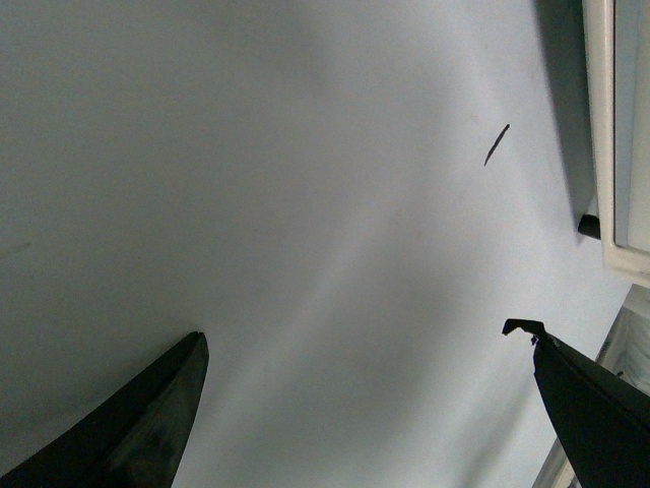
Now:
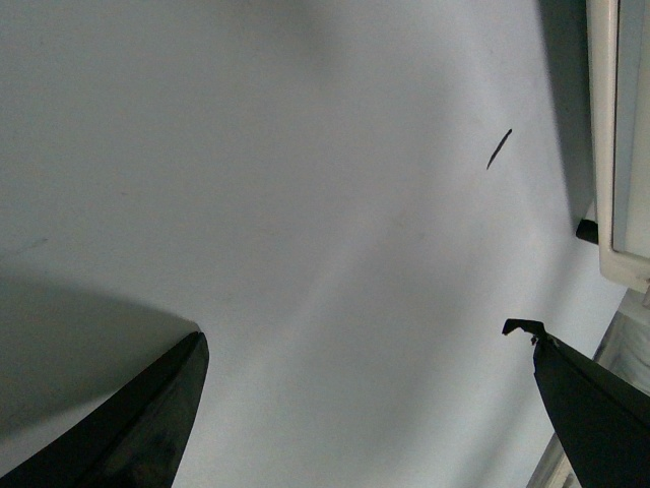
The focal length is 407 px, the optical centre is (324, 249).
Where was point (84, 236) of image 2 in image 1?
[73, 238]
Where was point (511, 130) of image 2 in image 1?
[508, 125]
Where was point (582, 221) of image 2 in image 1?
[584, 216]
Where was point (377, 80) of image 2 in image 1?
[369, 77]
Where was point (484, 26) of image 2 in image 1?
[479, 21]
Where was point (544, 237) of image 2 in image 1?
[545, 233]
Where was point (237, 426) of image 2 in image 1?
[234, 427]
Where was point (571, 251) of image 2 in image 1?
[573, 247]
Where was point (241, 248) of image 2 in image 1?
[234, 248]
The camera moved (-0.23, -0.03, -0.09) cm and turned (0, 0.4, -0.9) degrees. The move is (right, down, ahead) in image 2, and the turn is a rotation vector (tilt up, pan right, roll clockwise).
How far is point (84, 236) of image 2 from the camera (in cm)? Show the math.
Same point in image 1: (73, 238)
Lens distortion: small
Corrected for the turn = (73, 238) rotated by (0, -0.4, 0.9) degrees = (69, 234)
Shift in x = 69 - 84 = -15 px
Pixels from centre = 69 - 324 = -255 px
Depth = (focal length * move right - pixels from centre * move ahead) / shift = (407 * (-0.23) - (-255) * (-0.09)) / (-15) = (-93.61 - 22.95) / (-15) = -116.56 / (-15) = 7.8 cm
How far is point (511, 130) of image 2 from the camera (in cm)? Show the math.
Same point in image 1: (508, 125)
Lens distortion: small
Corrected for the turn = (508, 125) rotated by (0, -0.4, 0.9) degrees = (507, 128)
Shift in x = 507 - 511 = -4 px, too small to triangulate
Depth: about 18.2 cm
